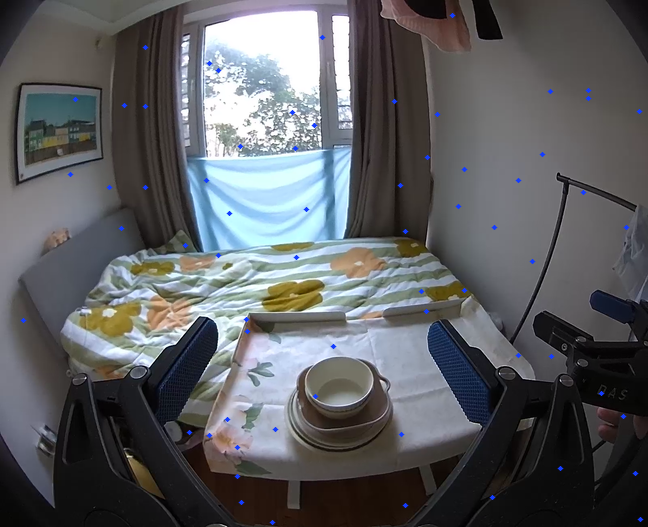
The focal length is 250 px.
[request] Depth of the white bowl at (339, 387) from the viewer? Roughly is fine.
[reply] It's roughly 40 cm from the lens.
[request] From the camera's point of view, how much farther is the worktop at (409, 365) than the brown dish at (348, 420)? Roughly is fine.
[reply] 17 cm.
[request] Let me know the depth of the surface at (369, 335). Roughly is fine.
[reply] The depth is 60 cm.
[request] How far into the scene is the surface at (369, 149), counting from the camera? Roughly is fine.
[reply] Maybe 145 cm.
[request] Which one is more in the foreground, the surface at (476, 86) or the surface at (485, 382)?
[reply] Closer: the surface at (485, 382)
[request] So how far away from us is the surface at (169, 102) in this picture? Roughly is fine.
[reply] Approximately 119 cm.
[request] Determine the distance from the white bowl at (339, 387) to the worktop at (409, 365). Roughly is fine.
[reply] Roughly 19 cm in a straight line.
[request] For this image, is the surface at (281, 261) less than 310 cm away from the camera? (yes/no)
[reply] Yes.
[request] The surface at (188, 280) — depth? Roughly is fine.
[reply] Around 112 cm.
